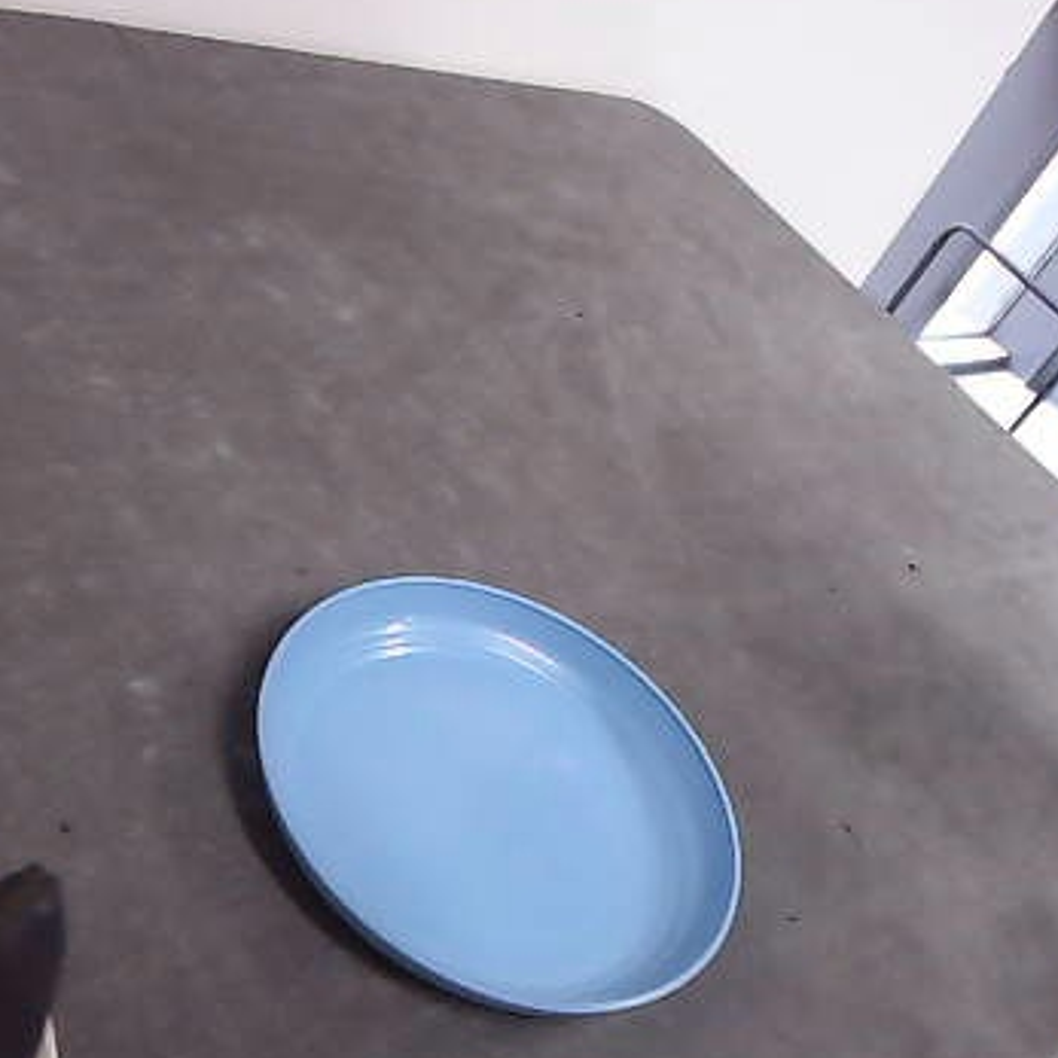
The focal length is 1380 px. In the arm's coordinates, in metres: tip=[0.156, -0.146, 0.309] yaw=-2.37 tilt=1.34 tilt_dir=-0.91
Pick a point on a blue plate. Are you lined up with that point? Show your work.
Blue plate: pixel (501, 794)
Going straight down, the gripper lands: below the image
Gap right in the image ≈ 0.091 m
Gap up in the image ≈ 0.305 m
Image right, in the arm's axes = (cos(yaw), sin(yaw)) = (cos(-2.37), sin(-2.37)) = (-0.717, -0.697)
Image up, in the arm's axes = (-sin(yaw), cos(yaw)) = (0.697, -0.717)
Move = gap right × image right + gap up × image up = 0.091 × (-0.717, -0.697) + 0.305 × (0.697, -0.717) = (0.147, -0.282) m
Target = tip + move = (0.156, -0.146) + (0.147, -0.282) = (0.303, -0.428) m
Length of the move = √(0.147² + (-0.282)²) = 0.318 m
Lined up (within 0.02 m)? 0.318 ≥ 0.02, so no
